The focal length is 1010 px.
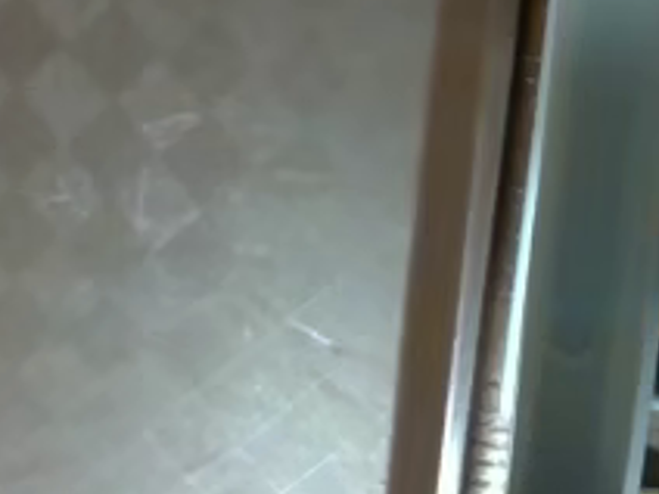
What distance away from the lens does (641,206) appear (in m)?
0.074

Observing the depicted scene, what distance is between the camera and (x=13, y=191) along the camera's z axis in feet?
0.648

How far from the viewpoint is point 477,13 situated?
0.552 feet

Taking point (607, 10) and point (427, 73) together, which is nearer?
point (607, 10)

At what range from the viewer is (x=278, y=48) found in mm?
179

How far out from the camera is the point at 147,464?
0.202 metres

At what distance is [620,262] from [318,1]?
11.1 cm

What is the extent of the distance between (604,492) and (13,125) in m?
0.145

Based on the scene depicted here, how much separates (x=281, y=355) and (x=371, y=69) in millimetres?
55

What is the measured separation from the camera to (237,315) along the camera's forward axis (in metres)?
0.191

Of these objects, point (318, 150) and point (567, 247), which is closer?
point (567, 247)

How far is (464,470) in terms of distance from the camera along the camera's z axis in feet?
0.607

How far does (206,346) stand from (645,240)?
5.07 inches

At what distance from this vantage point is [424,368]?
0.600 feet

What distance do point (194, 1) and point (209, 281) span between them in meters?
0.049

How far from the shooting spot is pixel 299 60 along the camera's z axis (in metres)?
0.178

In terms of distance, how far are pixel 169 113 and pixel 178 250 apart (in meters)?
0.025

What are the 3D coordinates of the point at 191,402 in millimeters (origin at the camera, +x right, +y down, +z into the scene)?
(-25, 29, 197)

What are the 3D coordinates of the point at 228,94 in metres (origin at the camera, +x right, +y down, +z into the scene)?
(-0.017, -0.027, 0.183)

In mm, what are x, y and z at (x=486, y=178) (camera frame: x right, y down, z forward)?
(27, -12, 173)
